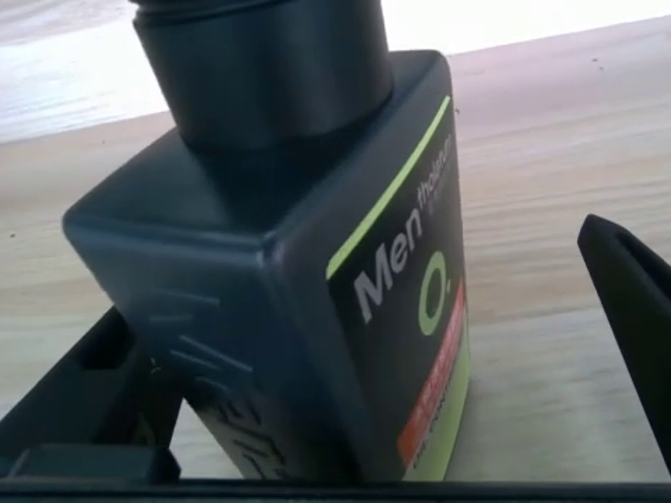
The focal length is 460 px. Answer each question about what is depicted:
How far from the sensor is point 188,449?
143mm

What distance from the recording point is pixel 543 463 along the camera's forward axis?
0.377 ft

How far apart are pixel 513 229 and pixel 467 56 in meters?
0.232

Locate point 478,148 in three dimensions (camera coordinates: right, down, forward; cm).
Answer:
(7.9, -5.7, 24.8)

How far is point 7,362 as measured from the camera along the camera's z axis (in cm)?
19.5

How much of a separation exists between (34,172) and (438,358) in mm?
377

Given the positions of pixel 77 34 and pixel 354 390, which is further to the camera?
pixel 77 34

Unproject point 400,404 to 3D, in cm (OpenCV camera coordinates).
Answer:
(1.1, 2.5, 7.3)

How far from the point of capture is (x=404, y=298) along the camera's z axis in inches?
2.76

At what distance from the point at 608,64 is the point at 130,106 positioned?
382mm

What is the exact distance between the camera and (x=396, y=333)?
6.9cm

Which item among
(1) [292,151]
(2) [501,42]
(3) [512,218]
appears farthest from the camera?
(2) [501,42]

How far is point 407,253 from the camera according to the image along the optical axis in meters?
0.069

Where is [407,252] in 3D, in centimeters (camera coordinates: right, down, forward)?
(1.1, 0.0, 6.9)

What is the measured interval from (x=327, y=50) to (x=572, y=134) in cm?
22.8

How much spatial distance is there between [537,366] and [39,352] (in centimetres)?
19.1

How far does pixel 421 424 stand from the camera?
0.084 metres

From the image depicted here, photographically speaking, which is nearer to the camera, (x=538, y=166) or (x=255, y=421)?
(x=255, y=421)

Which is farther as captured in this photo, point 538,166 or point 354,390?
point 538,166

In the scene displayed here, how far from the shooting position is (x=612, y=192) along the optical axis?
194 mm

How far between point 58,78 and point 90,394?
0.416m

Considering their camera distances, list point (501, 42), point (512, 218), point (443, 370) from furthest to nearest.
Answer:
point (501, 42) → point (512, 218) → point (443, 370)

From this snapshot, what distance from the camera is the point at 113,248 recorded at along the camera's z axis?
5.3cm
